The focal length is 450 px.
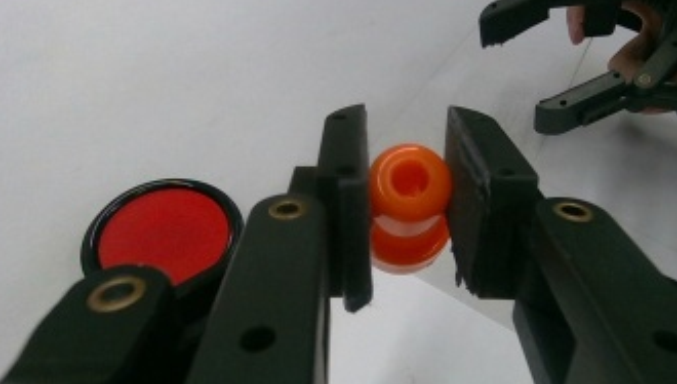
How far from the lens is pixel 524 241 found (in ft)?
0.26

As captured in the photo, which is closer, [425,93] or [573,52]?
[425,93]

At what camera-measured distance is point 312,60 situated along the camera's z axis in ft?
1.06

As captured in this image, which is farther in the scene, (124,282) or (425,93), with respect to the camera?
(425,93)

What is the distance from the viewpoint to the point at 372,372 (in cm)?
19.0

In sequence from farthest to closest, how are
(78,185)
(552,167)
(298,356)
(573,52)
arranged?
(573,52) → (552,167) → (78,185) → (298,356)

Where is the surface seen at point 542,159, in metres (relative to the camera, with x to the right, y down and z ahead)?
(0.134, -0.022, 0.281)

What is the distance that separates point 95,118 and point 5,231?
8.0cm

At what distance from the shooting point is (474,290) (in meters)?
0.09

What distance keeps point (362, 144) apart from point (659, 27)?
24.1 centimetres

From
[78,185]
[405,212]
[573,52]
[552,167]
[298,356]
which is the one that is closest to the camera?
[298,356]

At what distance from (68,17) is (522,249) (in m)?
0.35

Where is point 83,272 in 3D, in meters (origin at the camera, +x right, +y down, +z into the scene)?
(-0.107, 0.034, 0.196)

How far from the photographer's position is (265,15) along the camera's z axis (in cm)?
35.2

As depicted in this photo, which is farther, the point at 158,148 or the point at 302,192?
the point at 158,148

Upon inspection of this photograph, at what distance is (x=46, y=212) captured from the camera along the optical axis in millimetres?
227

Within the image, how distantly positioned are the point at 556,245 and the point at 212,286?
0.187ft

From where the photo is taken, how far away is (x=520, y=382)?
0.629ft

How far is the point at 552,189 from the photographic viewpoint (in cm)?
26.5

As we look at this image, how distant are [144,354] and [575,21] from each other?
0.916 feet

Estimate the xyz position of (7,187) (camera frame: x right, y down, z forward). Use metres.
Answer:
(-0.163, -0.002, 0.233)

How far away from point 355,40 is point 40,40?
213mm

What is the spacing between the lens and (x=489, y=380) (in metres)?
0.19
